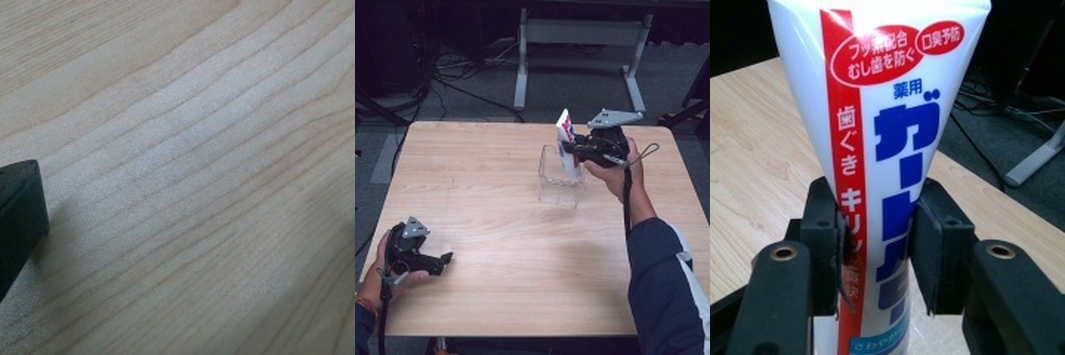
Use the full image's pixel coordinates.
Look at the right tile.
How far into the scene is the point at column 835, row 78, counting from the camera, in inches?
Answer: About 3 in.
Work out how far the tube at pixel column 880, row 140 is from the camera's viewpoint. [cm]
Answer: About 8 cm.
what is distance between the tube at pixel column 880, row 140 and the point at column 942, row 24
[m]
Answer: About 0.03 m.
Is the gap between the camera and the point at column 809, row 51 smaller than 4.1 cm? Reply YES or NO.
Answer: NO.
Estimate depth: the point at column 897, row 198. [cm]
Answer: About 8 cm.
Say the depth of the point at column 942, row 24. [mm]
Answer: About 69 mm.
